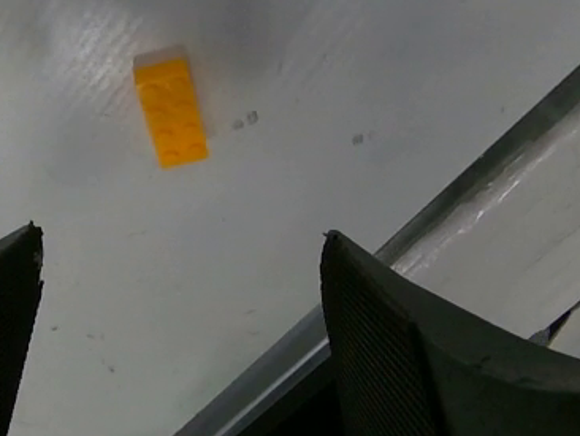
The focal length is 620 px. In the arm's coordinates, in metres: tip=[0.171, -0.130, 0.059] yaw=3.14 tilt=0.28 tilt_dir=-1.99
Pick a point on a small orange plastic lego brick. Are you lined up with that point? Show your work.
Small orange plastic lego brick: pixel (165, 89)
Spot straight below the gripper: (167, 127)
Gap right in the picture ≈ 0.000 m
Gap up in the picture ≈ 0.013 m
Picture right, in the arm's axes = (cos(yaw), sin(yaw)) = (cos(3.14), sin(3.14)) = (-1.000, 0.002)
Picture up, in the arm's axes = (-sin(yaw), cos(yaw)) = (-0.002, -1.000)
Move = gap right · picture right + gap up · picture up = 0.000 · (-1.000, 0.002) + 0.013 · (-0.002, -1.000) = (0.000, -0.013) m
New position = tip + move = (0.171, -0.130) + (0.000, -0.013) = (0.171, -0.143) m
Length of the move = √(0.000² + (-0.013)²) = 0.013 m
Lined up (within 0.02 m)? 0.013 < 0.02, so yes
